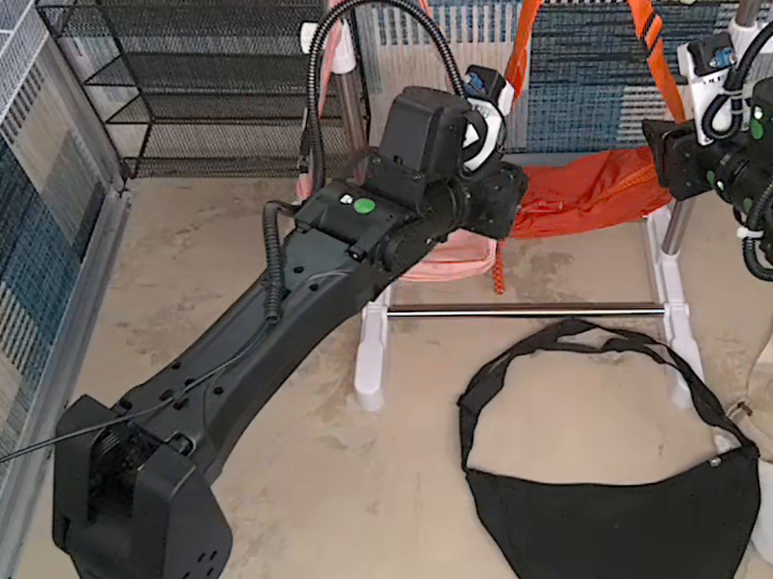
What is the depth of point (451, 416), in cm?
94.9
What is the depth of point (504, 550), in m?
0.849
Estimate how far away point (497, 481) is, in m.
0.890
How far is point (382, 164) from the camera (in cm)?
62.5
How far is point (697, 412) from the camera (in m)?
0.921
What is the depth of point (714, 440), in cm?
91.8
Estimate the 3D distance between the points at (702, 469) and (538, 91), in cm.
57.6
